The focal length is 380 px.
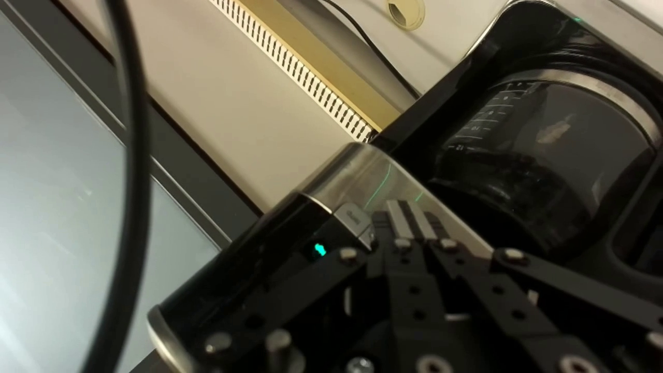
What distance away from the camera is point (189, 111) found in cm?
59.7

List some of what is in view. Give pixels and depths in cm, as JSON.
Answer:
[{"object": "coffeemaker", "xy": [393, 182], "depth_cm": 18.8}]

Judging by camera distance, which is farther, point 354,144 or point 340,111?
point 340,111

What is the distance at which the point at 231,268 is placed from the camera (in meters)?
0.171

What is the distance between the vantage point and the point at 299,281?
108mm

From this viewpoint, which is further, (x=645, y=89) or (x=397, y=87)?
(x=397, y=87)

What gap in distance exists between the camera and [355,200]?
0.182 meters

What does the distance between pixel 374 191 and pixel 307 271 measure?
0.081 metres

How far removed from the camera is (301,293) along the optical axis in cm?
10.2

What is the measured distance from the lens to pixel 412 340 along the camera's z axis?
0.256ft

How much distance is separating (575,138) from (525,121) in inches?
1.18

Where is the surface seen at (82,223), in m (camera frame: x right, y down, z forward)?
(-0.637, 0.089, 0.969)

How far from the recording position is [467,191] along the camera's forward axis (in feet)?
0.744

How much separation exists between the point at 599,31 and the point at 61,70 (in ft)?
2.347

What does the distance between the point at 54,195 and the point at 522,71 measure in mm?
1050

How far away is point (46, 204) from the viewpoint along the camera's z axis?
0.938 metres

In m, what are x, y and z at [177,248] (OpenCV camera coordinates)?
(-0.265, 0.104, 0.651)

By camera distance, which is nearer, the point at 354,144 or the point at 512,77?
the point at 354,144
